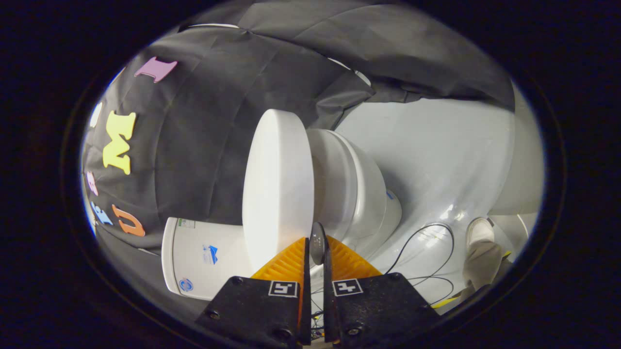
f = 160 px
how far away is the glossy white floor located at (436, 160) from the black booth cloth located at (204, 145)
[1] 5301 millimeters
[2] 1039 millimeters
[3] 1789 millimeters
[4] 3079 millimeters
2
Of the glossy white floor located at (436, 160) and the black booth cloth located at (204, 145), which lies nearer to the camera?
[1] the black booth cloth
[2] the glossy white floor
2
Give the depth of the spot at pixel (406, 266) relative to the camera.
[1] 544 millimeters
[2] 344 millimeters
2
Find how much deeper the spot at pixel (291, 76) is than the spot at pixel (238, 235) in this image.
[1] 144 millimeters
[2] 93 millimeters
1
Give the depth of the spot at pixel (231, 163) relative to the camera.
[1] 820 millimeters
[2] 523 millimeters
1
Where along the depth axis is the spot at pixel (233, 226), counting from the camera?
[1] 838 millimeters
[2] 522 millimeters
2
In this picture, how far from the camera is the spot at pixel (193, 185)?
[1] 1673 millimeters
[2] 721 millimeters
[3] 1098 millimeters
2
